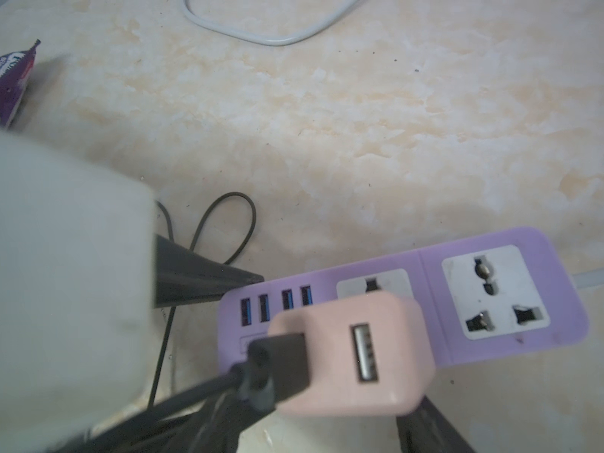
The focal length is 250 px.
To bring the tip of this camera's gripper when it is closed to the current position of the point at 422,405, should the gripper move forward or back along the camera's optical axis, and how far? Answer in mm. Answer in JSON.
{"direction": "back", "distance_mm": 20}

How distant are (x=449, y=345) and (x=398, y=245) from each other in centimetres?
7.8

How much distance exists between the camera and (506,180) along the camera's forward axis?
0.546 ft

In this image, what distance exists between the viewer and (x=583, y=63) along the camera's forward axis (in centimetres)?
18.9

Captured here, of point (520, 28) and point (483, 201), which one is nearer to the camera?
point (483, 201)

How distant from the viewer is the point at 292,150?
206 mm

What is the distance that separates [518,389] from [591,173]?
14.2 cm

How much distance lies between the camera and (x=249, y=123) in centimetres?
22.3

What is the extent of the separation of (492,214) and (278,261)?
14.6 centimetres

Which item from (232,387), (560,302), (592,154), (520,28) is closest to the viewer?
(232,387)

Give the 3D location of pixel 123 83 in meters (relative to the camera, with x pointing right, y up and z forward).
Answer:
(-0.176, 0.132, 0.270)

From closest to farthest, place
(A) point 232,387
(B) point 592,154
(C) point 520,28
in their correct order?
(A) point 232,387 → (B) point 592,154 → (C) point 520,28

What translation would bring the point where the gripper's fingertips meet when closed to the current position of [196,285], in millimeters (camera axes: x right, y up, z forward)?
(-51, 31, 16)

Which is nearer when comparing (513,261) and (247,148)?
(513,261)

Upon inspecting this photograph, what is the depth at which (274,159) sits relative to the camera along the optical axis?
205 mm

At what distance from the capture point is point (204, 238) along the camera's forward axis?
0.624 feet

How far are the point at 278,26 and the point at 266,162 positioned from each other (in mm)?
150

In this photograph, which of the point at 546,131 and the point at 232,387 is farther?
the point at 546,131

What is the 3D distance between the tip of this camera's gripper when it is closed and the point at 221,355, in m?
0.05

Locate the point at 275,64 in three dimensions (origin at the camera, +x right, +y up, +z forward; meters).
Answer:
(-0.024, 0.140, 0.244)

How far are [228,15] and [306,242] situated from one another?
0.840 feet

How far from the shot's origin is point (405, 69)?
0.710ft

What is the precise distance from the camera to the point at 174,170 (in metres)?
0.22

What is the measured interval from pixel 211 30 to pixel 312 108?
0.15 meters

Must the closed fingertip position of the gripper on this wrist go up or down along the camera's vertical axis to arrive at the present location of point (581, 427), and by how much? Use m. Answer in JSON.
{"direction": "down", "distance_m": 0.039}

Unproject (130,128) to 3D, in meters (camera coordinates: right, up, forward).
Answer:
(-0.155, 0.082, 0.245)

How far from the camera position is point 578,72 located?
18.7 centimetres
